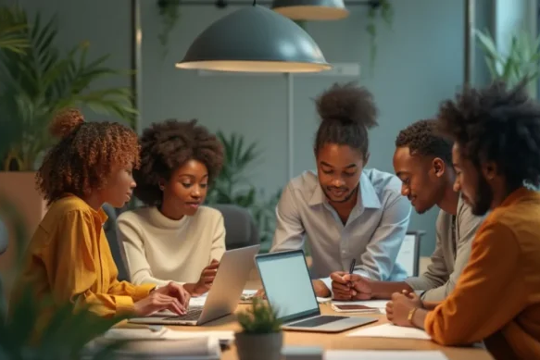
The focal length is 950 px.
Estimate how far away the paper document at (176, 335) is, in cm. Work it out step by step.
Edge pixels: (104, 333), (233, 332)
Real size: about 30.6 cm
Size in the image = sqrt((233 - 104)^2 + (333 - 332)^2) = 129 px
Depth = focal length * real size / size in the image = 950 * 30.6 / 129 = 225.3 cm
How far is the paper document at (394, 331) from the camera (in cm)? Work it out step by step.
Edge pixels: (347, 333), (430, 337)
Real size: about 20.6 cm
Size in the image = sqrt((430 - 347)^2 + (337 - 333)^2) = 83 px
Depth = focal length * real size / size in the image = 950 * 20.6 / 83 = 235.8 cm
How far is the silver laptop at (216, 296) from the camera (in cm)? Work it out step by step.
Edge pixels: (149, 324), (259, 246)
Real size: about 36.7 cm
Size in the image = sqrt((259 - 149)^2 + (324 - 246)^2) = 135 px
Depth = focal length * real size / size in the image = 950 * 36.7 / 135 = 258.3 cm
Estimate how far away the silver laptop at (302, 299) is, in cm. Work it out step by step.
Edge pixels: (255, 255), (338, 332)
Real size: about 31.5 cm
Size in the image = sqrt((338 - 255)^2 + (332 - 255)^2) = 113 px
Depth = focal length * real size / size in the image = 950 * 31.5 / 113 = 264.8 cm
